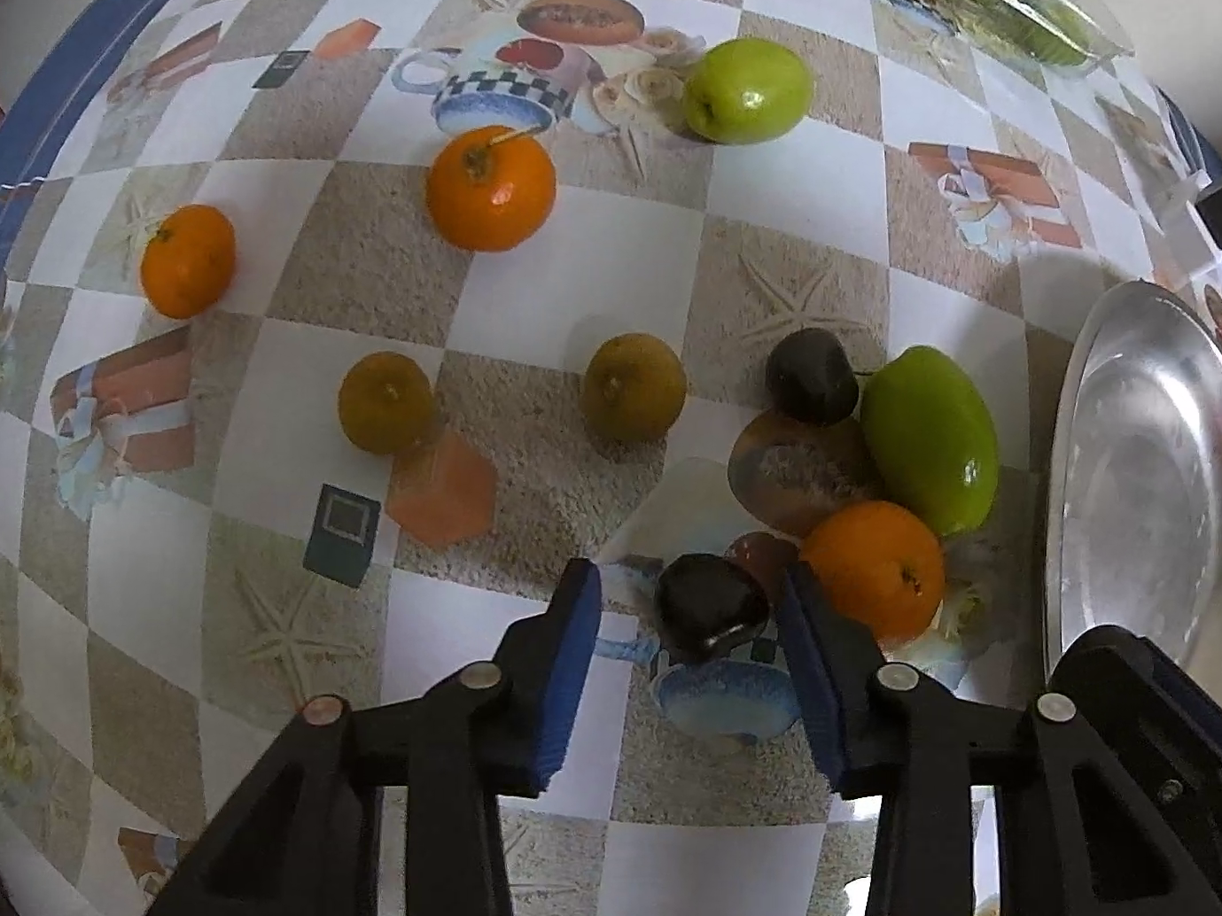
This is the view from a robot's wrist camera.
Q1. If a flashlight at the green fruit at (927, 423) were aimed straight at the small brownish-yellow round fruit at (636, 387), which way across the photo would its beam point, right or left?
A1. left

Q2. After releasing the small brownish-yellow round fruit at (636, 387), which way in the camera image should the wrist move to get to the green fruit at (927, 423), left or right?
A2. right

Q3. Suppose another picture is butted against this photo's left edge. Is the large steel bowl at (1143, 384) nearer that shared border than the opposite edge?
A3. no

